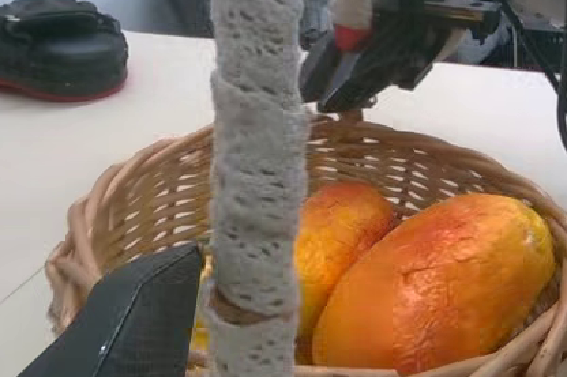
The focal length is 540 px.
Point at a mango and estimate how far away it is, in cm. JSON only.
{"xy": [443, 290], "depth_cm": 16.5}
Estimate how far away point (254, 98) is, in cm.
9.1
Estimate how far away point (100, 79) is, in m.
0.578
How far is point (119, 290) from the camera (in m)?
0.074
